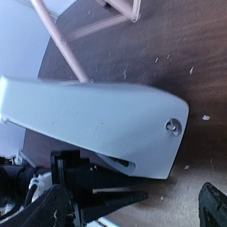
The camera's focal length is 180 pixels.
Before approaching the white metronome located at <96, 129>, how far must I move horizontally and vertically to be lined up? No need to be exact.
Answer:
3 cm to the left, 1 cm up
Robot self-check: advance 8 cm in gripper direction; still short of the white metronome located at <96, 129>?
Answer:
nope
